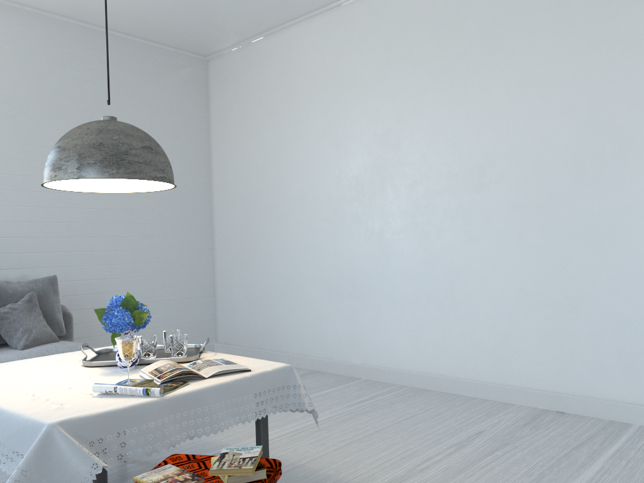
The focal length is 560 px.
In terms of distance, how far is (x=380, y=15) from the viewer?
5.16 m

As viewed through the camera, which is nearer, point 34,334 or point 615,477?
point 615,477

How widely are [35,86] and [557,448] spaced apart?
546 centimetres

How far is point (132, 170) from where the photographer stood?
2.43m

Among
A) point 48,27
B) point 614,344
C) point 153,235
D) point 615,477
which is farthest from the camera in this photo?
point 153,235

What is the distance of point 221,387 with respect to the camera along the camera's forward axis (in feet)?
7.56

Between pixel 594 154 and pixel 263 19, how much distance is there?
3604 millimetres

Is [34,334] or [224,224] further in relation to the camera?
[224,224]

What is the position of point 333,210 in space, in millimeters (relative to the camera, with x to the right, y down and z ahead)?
(111, -415, 5609)

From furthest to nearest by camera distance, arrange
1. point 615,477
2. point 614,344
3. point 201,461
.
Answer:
1. point 614,344
2. point 615,477
3. point 201,461

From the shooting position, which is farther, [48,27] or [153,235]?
[153,235]

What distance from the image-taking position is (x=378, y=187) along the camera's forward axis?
522 centimetres

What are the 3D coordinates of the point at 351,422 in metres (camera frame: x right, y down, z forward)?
(0.22, 1.23, 4.03)

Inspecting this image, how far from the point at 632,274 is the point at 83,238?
4986 mm

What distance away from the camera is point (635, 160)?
3779 mm

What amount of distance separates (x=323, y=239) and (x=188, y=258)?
191 centimetres

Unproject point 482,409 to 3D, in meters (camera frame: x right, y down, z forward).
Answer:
(1.22, 1.20, 4.26)

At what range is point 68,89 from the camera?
567 cm

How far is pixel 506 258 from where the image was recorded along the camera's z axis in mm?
4406

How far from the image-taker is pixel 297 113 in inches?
233

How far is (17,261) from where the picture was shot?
528 cm

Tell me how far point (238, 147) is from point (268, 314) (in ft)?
6.56

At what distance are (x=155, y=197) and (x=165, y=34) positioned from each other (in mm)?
1800
